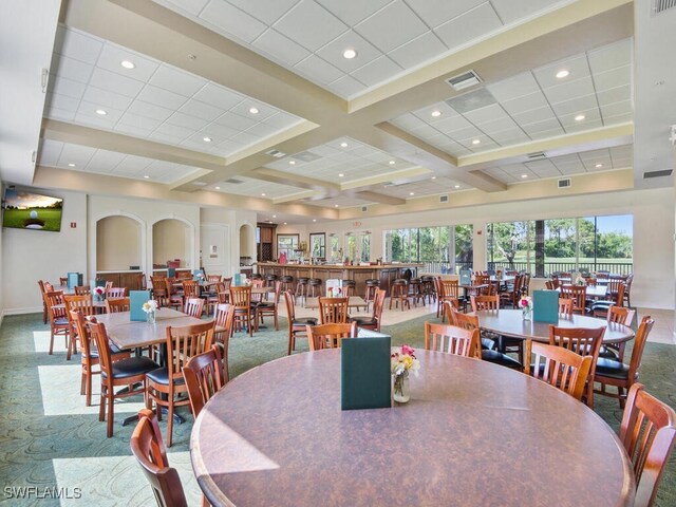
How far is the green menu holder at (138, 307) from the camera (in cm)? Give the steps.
Edges: (139, 290), (139, 321)
Physical size ≈ 33.6 cm
Size in the image = 321 − 290 = 31 px
Focal length ≈ 340 px
Distance = focal length × physical size / size in the image = 340 × 33.6 / 31 = 368.5 cm
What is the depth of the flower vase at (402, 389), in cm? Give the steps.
Edges: (399, 374), (402, 404)
Physical size ≈ 13.6 cm
Size in the image = √((402 − 399)² + (404 − 374)²) = 30 px
Distance = focal length × physical size / size in the image = 340 × 13.6 / 30 = 154.1 cm
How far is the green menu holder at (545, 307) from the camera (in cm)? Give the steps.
Edges: (545, 289), (545, 323)
Physical size ≈ 34.6 cm
Size in the image = 323 − 289 = 34 px
Distance = focal length × physical size / size in the image = 340 × 34.6 / 34 = 346.0 cm
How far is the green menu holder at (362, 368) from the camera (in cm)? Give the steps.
Edges: (365, 335), (365, 409)
Physical size ≈ 32.4 cm
Size in the image = 409 − 335 = 74 px
Distance = focal length × physical size / size in the image = 340 × 32.4 / 74 = 148.9 cm
